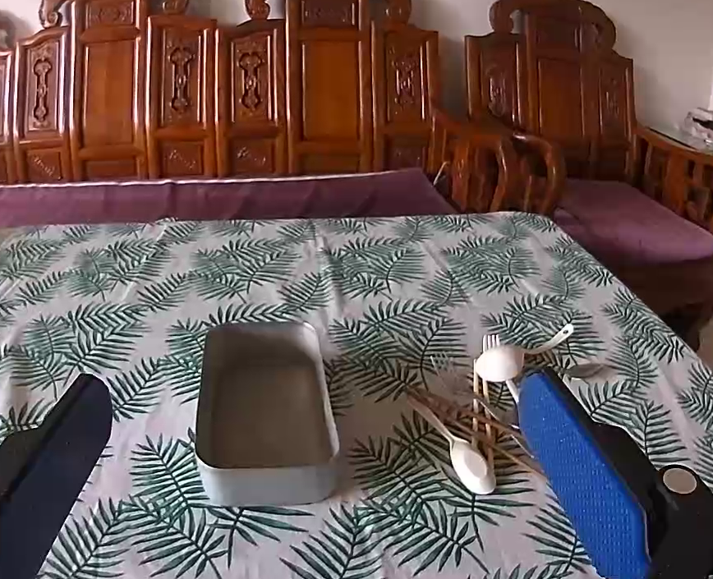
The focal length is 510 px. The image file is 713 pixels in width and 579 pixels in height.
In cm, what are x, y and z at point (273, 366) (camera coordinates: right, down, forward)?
(-9.3, 8.8, 56.5)

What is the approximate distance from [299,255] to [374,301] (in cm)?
17.6

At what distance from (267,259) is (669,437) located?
2.072ft

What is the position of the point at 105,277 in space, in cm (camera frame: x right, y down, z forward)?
(-38.3, -1.2, 70.9)

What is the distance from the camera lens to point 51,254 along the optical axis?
2.479ft

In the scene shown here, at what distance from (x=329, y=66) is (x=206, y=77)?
1.256 feet

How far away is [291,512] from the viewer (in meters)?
0.403

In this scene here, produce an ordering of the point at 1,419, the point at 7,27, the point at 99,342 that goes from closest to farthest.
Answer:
the point at 1,419 → the point at 99,342 → the point at 7,27

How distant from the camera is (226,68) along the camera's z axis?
1397mm

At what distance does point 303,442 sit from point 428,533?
152 mm

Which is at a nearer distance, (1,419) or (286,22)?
(1,419)

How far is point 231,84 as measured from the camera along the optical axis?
141.3cm

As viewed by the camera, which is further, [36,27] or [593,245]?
[36,27]

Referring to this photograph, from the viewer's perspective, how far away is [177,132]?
1.426 m

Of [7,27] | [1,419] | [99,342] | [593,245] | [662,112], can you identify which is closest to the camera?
[1,419]

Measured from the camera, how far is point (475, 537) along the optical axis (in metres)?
0.389

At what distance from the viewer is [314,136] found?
1.499 m

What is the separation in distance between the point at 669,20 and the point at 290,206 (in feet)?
5.604

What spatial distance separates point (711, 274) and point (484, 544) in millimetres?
1313

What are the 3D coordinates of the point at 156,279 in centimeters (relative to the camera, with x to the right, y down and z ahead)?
(-30.0, -1.1, 72.0)

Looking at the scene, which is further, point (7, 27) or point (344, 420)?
point (7, 27)

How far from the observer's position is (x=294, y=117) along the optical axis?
1.469 metres

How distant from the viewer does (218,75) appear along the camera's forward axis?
139.8 centimetres
